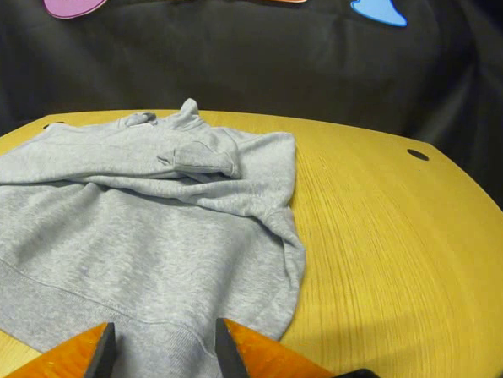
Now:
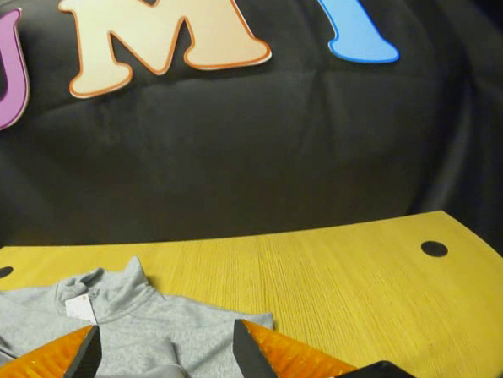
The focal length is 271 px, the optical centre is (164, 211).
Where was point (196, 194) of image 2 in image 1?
[236, 77]
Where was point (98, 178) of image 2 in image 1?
[159, 57]
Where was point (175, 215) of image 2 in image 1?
[216, 92]
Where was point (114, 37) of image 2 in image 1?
out of view
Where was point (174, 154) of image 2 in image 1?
[224, 46]
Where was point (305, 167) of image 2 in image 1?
[319, 74]
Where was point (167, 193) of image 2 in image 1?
[213, 74]
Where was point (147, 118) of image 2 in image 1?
[209, 19]
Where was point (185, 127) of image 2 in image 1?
[236, 29]
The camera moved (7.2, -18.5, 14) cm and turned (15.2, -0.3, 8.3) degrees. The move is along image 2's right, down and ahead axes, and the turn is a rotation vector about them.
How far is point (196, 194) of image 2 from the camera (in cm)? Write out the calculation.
In image 1: (236, 77)
Lens distortion: too large to triangulate
Depth ≈ 49.2 cm
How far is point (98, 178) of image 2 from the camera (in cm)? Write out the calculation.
In image 1: (159, 57)
Lens distortion: too large to triangulate
Depth ≈ 52.1 cm
